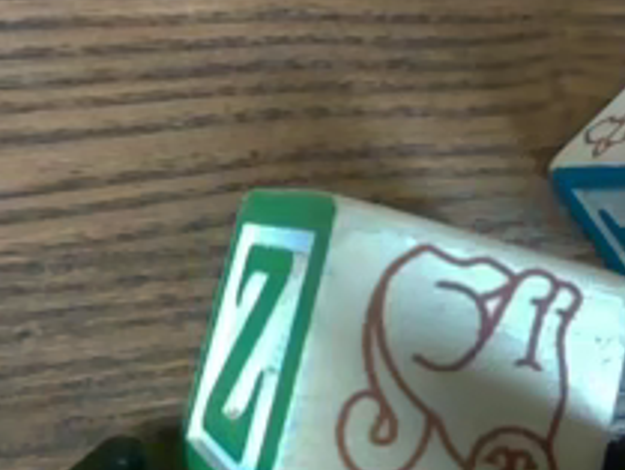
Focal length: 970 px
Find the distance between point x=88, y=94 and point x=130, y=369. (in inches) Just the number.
1
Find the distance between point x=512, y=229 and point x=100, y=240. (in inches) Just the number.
2
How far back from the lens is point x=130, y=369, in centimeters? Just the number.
10
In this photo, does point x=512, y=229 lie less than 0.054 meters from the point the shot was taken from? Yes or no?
no
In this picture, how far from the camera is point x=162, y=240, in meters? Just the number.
0.10
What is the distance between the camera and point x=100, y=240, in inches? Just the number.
4
